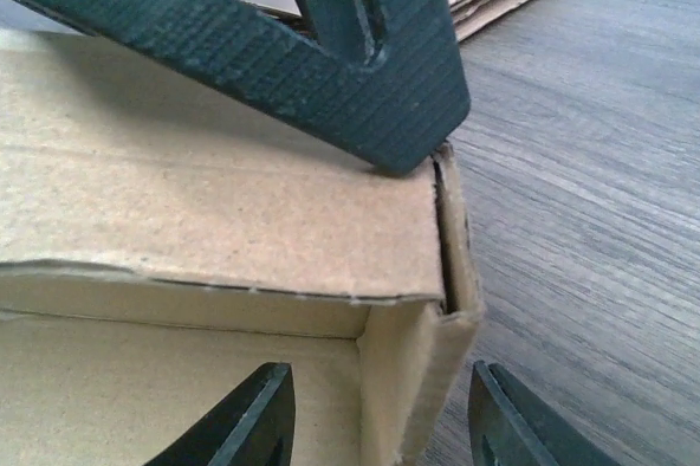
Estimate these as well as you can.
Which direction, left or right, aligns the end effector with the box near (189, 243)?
left

